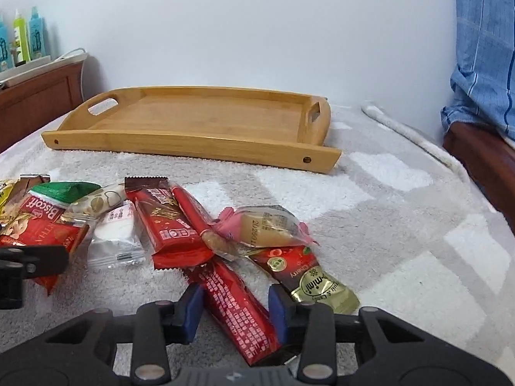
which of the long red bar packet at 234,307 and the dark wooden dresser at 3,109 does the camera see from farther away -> The dark wooden dresser
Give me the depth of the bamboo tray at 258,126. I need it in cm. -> About 36.3 cm
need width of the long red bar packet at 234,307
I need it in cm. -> About 2.5 cm
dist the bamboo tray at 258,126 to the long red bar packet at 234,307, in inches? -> About 10.8 in
